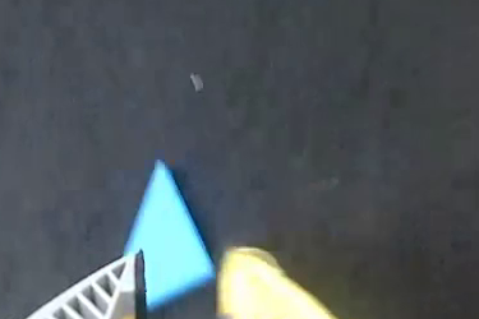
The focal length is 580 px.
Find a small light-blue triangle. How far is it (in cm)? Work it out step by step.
Pixel: (165, 231)
Endpoints: (125, 248), (193, 219)
Size in the image = √((193 - 125)² + (248 - 219)²) = 74 px
Actual size ≈ 2.1 cm
Depth = focal length × actual size / size in the image = 580 × 2.1 / 74 = 16.5 cm
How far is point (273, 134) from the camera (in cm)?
16.2
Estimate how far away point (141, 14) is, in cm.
18.3
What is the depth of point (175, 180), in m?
0.166
